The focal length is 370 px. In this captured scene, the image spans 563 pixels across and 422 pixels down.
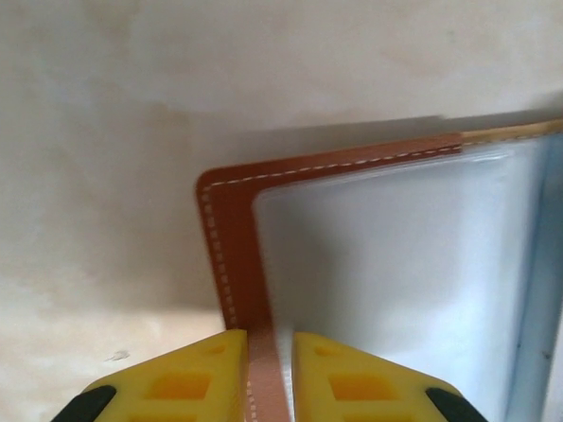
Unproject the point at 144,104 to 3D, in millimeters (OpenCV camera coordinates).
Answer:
(-31, -24, 82)

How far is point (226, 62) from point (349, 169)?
3.6cm

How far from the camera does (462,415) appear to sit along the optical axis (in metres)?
0.06

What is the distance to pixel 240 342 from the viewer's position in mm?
82

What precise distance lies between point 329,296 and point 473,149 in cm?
4.9

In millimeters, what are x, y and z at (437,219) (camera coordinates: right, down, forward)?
(38, 2, 91)

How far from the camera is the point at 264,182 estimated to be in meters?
0.09

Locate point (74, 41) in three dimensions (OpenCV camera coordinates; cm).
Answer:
(-4.4, -3.6, 7.6)

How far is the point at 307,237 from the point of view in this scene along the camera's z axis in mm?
91

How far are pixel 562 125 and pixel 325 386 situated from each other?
0.08 meters

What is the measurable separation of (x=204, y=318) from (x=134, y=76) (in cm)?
6.6

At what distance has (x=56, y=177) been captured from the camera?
0.290 feet

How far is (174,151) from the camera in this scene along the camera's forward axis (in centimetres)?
8.6

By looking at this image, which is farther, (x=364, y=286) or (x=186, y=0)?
(x=364, y=286)

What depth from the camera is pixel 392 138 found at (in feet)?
0.28

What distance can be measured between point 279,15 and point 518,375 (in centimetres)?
11.5

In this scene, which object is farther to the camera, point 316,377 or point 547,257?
point 547,257

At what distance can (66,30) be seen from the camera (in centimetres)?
7.6

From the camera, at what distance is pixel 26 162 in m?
0.09

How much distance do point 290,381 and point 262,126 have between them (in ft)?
0.23
